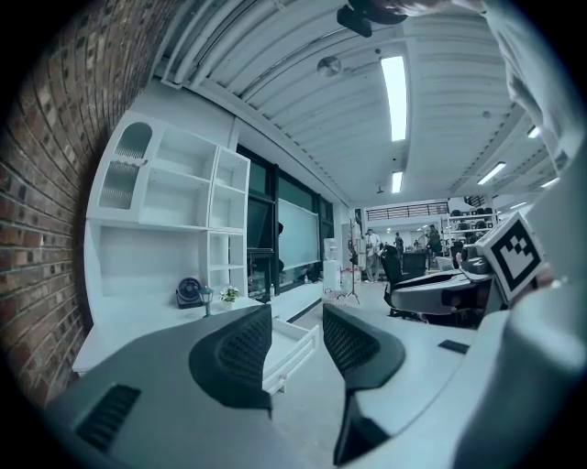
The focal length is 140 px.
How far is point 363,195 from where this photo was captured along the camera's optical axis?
432.4 centimetres

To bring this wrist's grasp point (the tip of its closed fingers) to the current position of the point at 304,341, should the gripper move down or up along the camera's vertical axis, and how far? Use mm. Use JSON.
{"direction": "down", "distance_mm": 417}

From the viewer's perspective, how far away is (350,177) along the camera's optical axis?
3.247 metres

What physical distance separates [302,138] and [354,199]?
3.214 m

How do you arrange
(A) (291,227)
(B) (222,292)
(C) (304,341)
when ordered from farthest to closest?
(A) (291,227) → (B) (222,292) → (C) (304,341)

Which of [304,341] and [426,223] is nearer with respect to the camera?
[304,341]

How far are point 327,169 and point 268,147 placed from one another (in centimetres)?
157.7

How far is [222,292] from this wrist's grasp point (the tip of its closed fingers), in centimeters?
83.2

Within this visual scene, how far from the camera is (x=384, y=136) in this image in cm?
177.1

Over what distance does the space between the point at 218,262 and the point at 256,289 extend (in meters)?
1.074

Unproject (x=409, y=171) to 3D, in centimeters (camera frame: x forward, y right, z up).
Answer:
(247.2, 256.2, 145.7)

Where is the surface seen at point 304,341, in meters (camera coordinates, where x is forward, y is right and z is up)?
(0.523, 0.033, -0.464)

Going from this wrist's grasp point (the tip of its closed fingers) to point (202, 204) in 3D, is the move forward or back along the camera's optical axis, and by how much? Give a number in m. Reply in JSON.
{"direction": "forward", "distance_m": 0.763}

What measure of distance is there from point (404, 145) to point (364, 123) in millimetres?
954

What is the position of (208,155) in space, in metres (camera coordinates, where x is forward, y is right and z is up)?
(0.928, -0.715, 0.658)

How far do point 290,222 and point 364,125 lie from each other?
2.059 m

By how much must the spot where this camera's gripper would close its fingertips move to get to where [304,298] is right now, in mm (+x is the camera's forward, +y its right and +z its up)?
(2169, 138, -1031)

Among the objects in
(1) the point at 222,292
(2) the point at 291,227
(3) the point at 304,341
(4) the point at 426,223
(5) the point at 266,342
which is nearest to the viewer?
(5) the point at 266,342

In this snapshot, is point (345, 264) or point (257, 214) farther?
point (345, 264)

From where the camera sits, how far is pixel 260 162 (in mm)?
2138

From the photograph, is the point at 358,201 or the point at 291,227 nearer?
the point at 291,227

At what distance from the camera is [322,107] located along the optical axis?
1.419m

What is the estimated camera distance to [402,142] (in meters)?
1.790

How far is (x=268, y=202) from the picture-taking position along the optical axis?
2.131 metres

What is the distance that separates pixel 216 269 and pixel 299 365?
732mm

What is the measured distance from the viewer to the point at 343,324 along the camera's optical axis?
71 mm

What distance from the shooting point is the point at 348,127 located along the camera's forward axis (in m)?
1.720
